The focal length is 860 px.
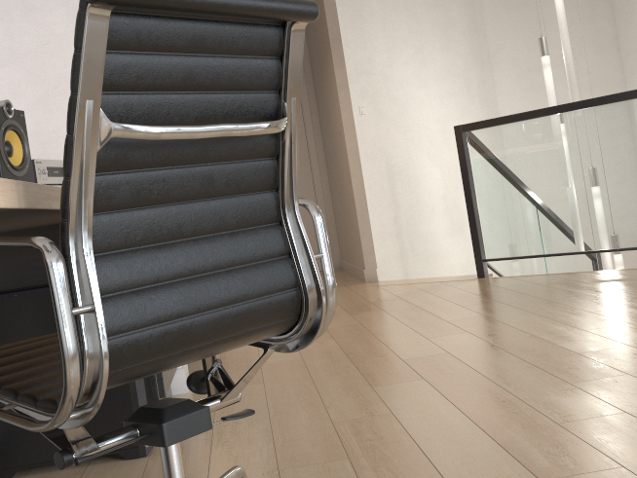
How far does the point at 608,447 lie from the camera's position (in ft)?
6.67

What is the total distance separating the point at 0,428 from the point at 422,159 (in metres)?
5.05

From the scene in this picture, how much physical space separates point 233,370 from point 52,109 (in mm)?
1314

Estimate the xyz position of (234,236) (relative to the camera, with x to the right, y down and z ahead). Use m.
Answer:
(-0.14, 0.00, 1.43)

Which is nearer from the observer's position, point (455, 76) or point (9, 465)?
point (9, 465)

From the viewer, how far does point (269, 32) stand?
1.41 metres

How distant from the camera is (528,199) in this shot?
5424 millimetres

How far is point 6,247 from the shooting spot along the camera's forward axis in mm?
2660

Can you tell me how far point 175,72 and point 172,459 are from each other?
0.64m

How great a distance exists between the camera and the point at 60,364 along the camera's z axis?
1.41 metres

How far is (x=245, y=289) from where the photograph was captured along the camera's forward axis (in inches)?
56.1

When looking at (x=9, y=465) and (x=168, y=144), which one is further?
(x=9, y=465)

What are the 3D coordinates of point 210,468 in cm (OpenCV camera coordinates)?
(-28, 60, 230)

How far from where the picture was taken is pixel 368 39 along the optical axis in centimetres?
662

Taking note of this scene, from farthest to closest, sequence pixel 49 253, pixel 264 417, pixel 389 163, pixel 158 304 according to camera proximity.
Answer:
pixel 389 163 → pixel 264 417 → pixel 158 304 → pixel 49 253

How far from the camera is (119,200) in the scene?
1.24m

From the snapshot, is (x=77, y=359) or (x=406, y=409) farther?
(x=406, y=409)

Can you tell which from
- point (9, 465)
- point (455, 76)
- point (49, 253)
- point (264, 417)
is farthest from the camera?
point (455, 76)

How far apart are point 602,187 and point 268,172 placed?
13.2 ft

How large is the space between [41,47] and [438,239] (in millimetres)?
4425

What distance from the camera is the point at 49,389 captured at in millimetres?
1274

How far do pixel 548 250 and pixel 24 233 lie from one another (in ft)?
11.8

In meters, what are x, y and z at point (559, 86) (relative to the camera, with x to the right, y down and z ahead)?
(2.25, -1.43, 8.16)
